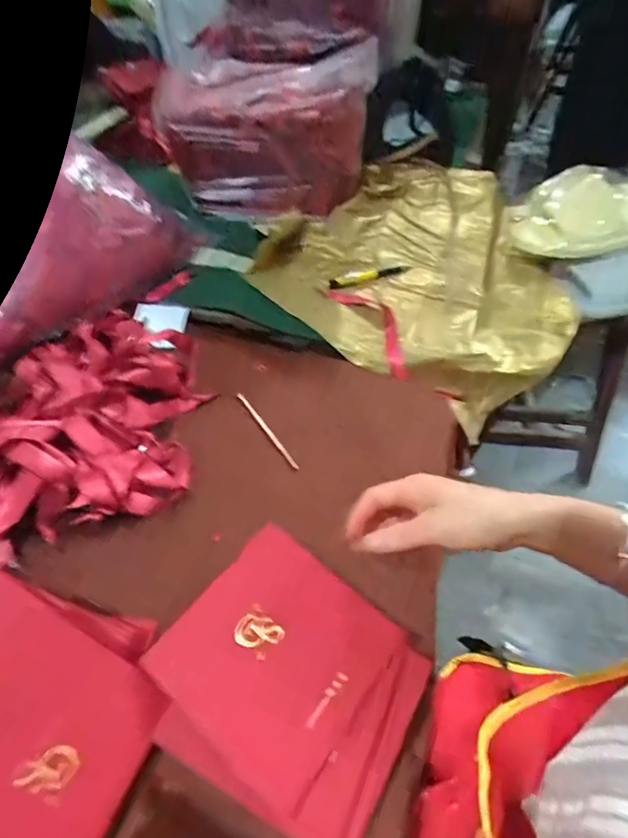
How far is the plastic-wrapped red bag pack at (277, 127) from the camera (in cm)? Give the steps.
Edges: (153, 120), (365, 120)
Actual size ~ 31.1 cm
Apparent size = 365 - 153 = 212 px
Focal length ~ 470 px
Distance from the camera = focal length * actual size / apparent size = 470 * 31.1 / 212 = 68.9 cm
